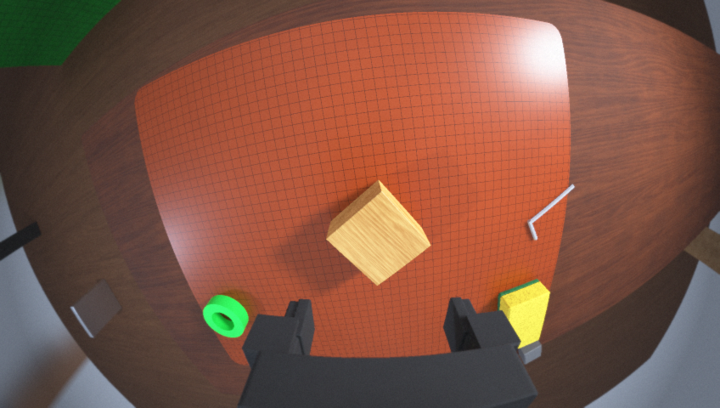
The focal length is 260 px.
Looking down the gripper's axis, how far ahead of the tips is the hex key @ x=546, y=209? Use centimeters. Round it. 12 cm.
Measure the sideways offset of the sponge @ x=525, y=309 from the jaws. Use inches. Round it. Right 7 in.
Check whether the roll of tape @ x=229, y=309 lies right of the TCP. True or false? False.
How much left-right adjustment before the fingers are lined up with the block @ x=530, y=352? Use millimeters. Right 243 mm.
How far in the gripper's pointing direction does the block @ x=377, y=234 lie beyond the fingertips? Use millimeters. 86 mm.
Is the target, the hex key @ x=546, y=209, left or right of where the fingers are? Right.
